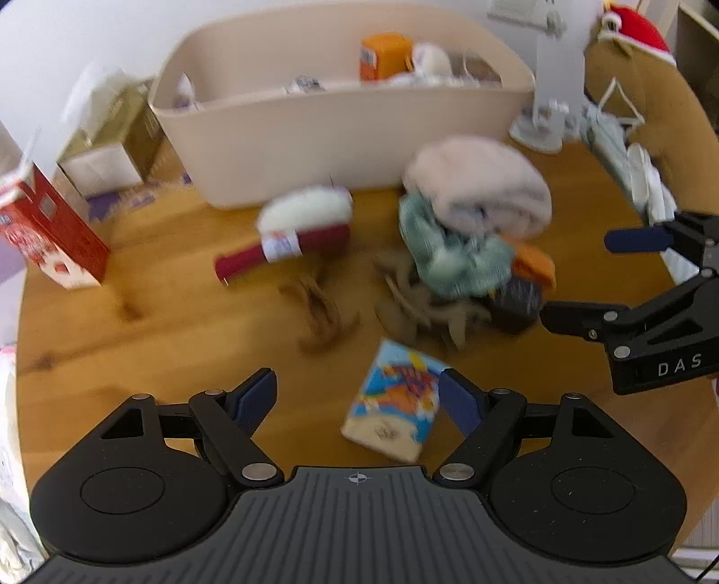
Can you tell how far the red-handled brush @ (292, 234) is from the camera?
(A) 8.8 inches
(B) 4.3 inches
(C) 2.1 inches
A
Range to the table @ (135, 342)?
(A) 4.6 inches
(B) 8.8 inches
B
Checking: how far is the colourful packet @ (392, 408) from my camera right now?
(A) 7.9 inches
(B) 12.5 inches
A
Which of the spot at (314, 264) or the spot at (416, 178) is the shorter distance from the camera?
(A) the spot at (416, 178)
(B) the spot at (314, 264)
A
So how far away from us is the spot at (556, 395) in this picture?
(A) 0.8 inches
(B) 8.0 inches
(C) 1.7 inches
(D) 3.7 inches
B
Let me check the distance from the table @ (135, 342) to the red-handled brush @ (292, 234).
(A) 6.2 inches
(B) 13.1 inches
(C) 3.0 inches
A
